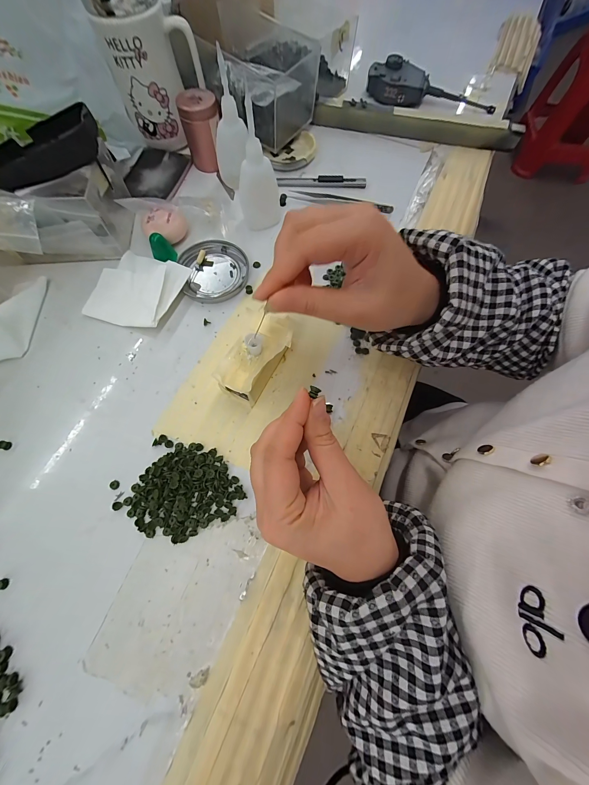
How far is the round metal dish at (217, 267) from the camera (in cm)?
30.6
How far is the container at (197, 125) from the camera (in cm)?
34.1
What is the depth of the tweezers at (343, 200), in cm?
34.3
